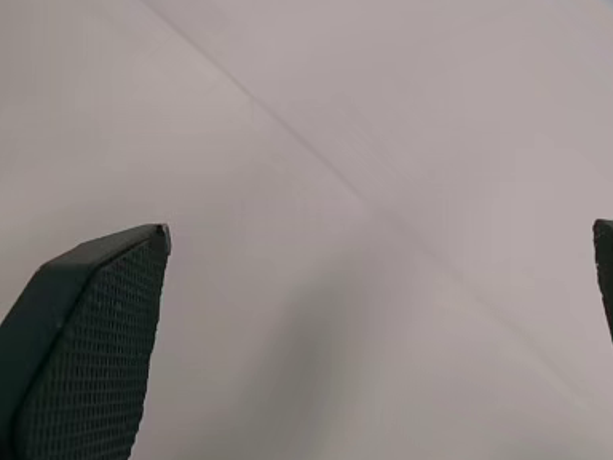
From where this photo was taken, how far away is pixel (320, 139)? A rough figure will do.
28 cm.

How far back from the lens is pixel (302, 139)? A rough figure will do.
28 cm.

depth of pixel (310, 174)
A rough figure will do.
27 cm.

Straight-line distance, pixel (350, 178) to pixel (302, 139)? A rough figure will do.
3 cm.

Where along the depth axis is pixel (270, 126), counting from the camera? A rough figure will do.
27 cm.

